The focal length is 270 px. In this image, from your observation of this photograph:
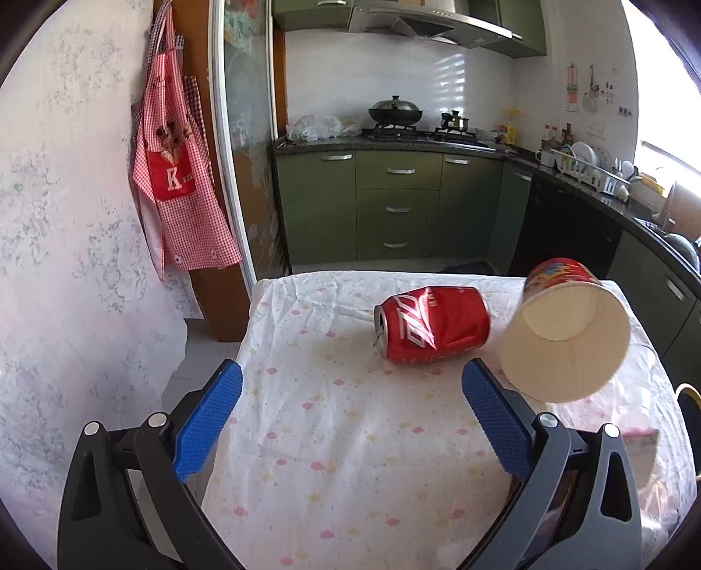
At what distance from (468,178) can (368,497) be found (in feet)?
5.08

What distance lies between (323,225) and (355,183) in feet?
0.96

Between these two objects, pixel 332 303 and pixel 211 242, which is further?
pixel 211 242

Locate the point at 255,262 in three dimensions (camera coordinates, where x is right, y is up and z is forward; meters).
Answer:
(-0.361, 0.104, 1.007)

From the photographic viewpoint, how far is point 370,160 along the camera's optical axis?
126.6 cm

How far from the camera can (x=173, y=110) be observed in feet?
1.81

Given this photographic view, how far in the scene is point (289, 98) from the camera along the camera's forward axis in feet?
4.72

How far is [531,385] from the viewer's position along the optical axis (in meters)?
0.22

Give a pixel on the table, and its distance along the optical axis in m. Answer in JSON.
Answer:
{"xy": [350, 438], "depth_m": 0.204}

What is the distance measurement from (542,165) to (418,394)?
160.9 cm

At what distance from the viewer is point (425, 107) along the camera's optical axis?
1507 millimetres

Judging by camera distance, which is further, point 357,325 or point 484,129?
point 484,129

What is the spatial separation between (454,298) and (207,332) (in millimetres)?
1294

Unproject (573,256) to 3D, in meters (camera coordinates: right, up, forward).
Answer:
(0.967, 0.141, 0.850)

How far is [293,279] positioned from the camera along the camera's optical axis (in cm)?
35.2

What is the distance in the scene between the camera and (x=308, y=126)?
4.467ft

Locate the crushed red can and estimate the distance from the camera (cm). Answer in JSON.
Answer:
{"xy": [432, 324], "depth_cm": 24.9}

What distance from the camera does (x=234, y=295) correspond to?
38.70 inches

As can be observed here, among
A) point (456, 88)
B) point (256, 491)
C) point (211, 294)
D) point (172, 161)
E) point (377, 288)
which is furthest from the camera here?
point (456, 88)
